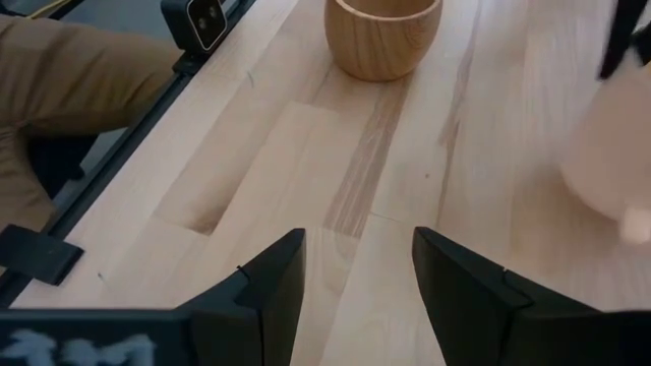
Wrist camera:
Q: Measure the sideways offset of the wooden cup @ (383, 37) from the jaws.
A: 31 mm right
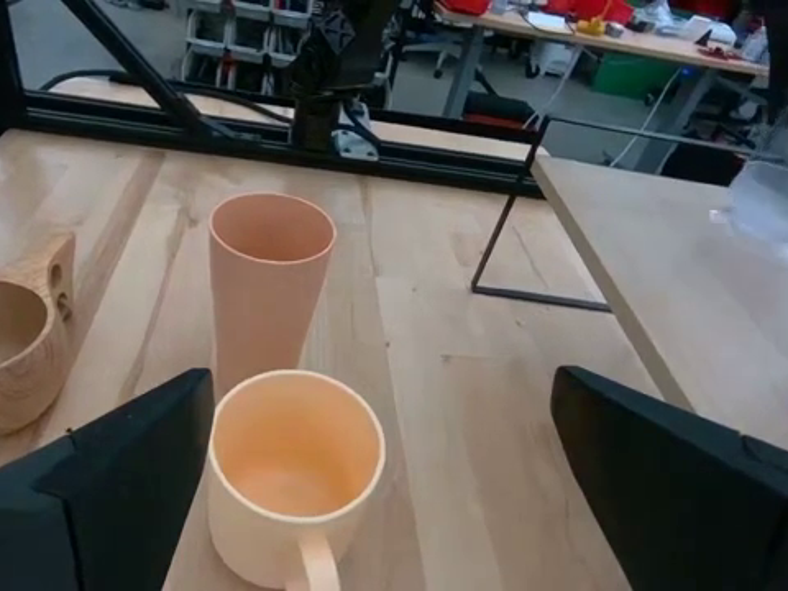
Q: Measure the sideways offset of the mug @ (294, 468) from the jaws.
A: 33 mm left
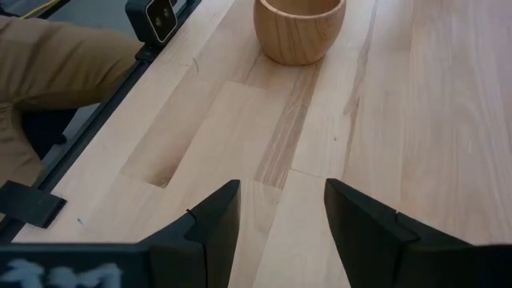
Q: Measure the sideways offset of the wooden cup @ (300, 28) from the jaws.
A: 29 mm right
